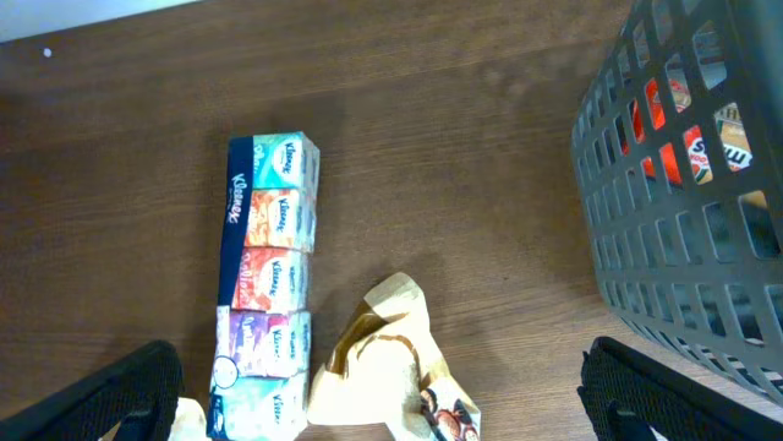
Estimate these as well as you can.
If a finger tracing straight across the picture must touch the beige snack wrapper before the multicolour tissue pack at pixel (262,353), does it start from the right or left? Right
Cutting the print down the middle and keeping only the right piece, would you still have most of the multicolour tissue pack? No
